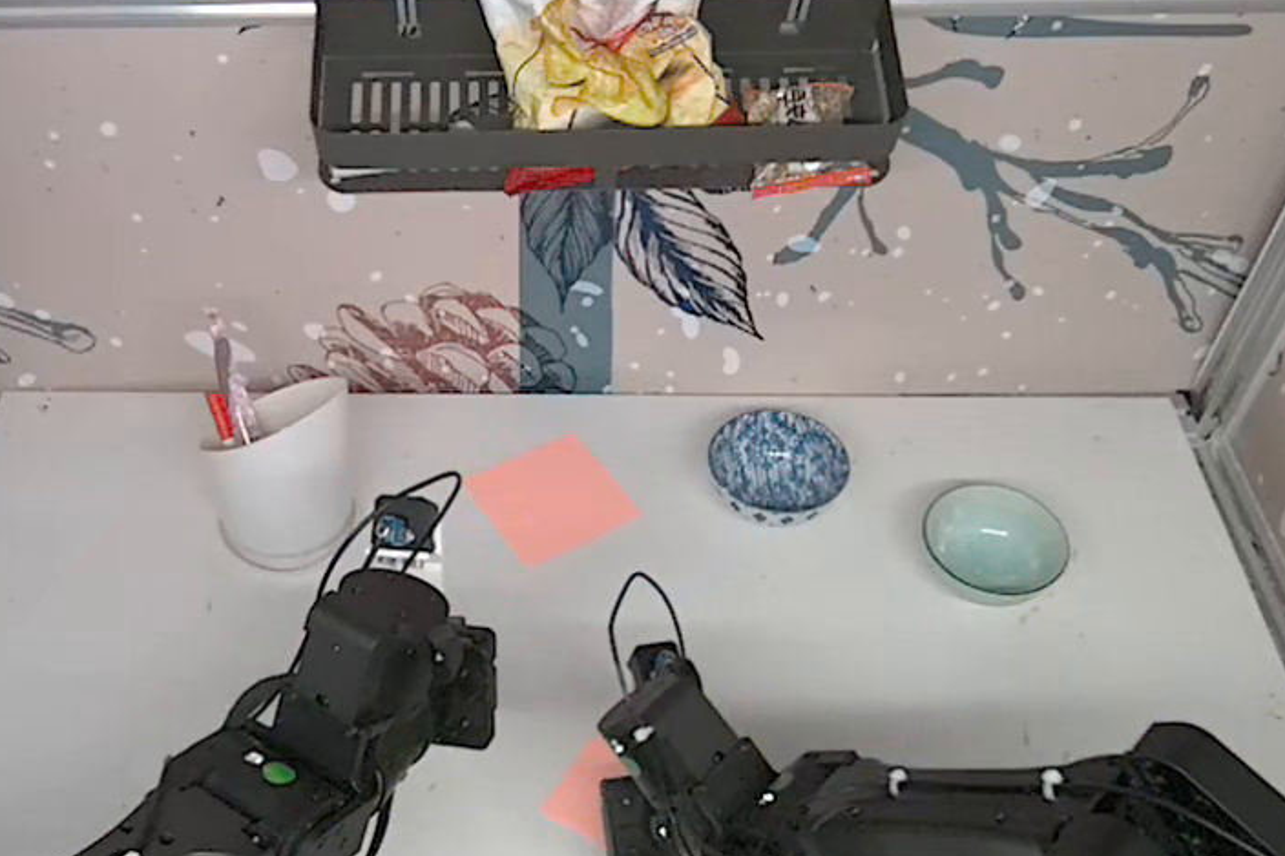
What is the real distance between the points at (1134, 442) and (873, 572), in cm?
30.2
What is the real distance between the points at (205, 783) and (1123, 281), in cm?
98.4
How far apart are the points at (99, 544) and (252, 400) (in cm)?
19.1
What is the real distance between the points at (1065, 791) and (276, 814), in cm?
34.4
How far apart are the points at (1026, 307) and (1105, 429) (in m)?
0.133
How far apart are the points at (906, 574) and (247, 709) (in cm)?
64.9
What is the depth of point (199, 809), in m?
0.595
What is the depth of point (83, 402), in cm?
125.4
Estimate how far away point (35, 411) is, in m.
1.250
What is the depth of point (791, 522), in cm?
109.9
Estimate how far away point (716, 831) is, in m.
0.752
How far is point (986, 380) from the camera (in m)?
1.266
